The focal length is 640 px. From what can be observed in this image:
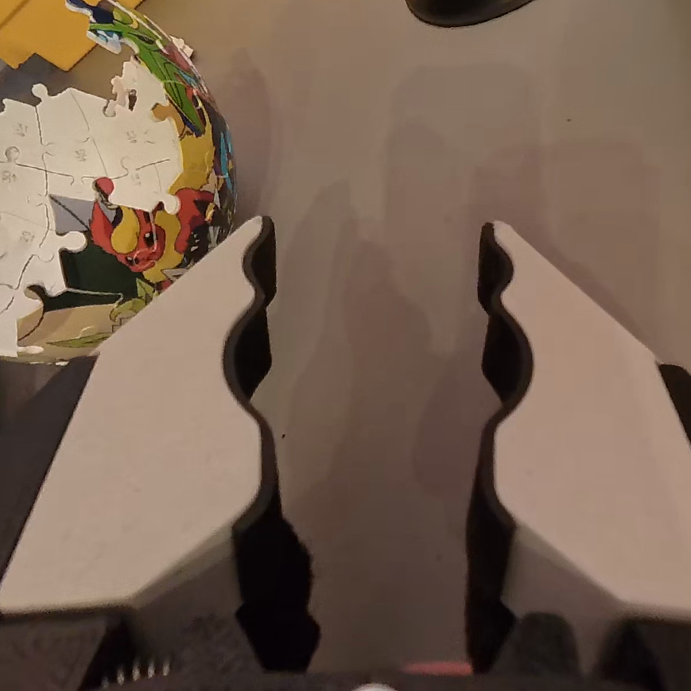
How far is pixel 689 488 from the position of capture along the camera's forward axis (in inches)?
2.92

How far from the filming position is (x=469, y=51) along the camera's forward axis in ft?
0.725

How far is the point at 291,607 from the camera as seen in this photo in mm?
179

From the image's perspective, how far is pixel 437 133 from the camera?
0.214m

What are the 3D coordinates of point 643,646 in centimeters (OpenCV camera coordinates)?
(2.8, 2.8, 6.2)

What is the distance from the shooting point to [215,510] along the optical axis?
74 millimetres

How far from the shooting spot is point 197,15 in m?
0.371

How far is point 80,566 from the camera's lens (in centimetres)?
6.9

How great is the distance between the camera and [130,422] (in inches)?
3.33

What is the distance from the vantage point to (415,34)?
0.242 meters
